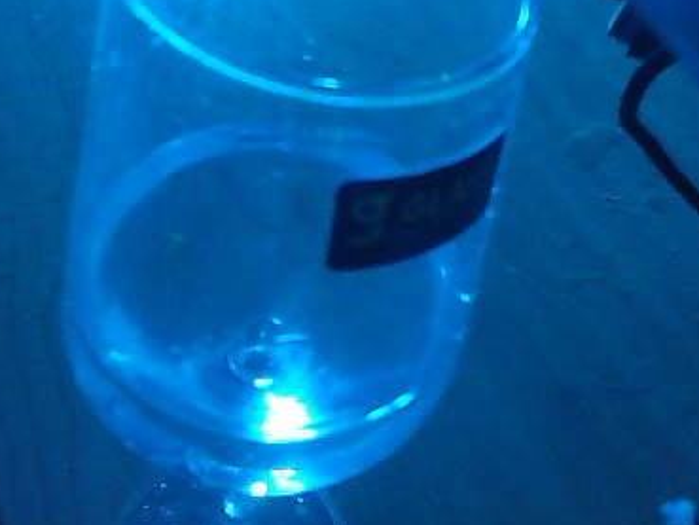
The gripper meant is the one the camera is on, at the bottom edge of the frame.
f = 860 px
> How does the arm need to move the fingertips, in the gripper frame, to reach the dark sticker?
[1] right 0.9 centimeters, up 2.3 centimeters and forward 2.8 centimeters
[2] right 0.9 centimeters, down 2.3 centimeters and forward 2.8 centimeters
[1]
